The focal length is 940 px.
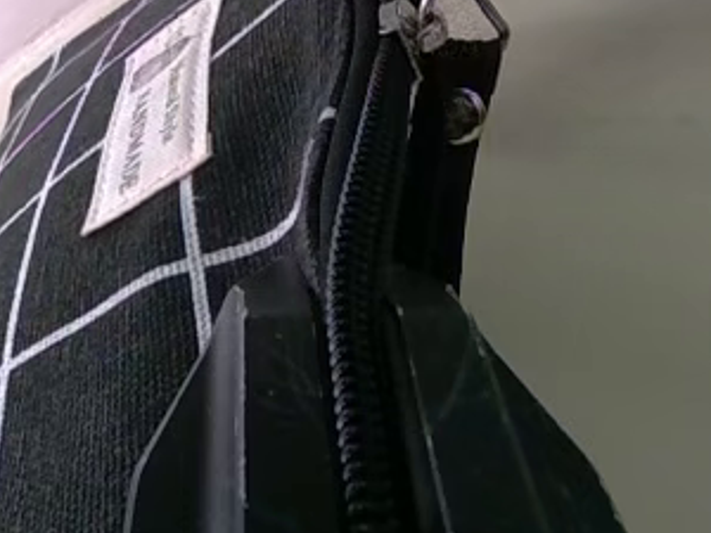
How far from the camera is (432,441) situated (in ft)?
0.226

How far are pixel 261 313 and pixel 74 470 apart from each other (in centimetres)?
4.4

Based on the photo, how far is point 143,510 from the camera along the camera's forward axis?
0.217 feet

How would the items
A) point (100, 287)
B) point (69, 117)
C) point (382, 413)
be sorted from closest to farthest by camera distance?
point (382, 413) → point (100, 287) → point (69, 117)

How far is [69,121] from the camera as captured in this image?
181mm

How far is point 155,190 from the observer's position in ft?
0.446

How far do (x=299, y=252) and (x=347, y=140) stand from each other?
0.049ft

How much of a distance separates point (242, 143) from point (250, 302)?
49 mm

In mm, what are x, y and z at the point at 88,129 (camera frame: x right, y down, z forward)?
(-50, -26, 170)

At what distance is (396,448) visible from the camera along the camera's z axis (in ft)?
0.229

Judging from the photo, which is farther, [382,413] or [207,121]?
[207,121]

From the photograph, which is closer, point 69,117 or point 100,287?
point 100,287

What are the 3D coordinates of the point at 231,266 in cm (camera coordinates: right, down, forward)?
(-1.5, 0.0, 11.1)

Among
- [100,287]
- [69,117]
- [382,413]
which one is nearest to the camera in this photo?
[382,413]

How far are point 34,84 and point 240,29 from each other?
10.1 centimetres

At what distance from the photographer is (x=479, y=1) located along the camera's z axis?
0.128 metres

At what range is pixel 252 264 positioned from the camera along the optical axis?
10.7 cm

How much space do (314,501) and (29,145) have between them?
0.148m

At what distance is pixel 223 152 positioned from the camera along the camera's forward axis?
0.129m

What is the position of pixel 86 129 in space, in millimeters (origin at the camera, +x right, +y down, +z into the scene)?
(-51, -26, 171)

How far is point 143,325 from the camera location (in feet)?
0.384
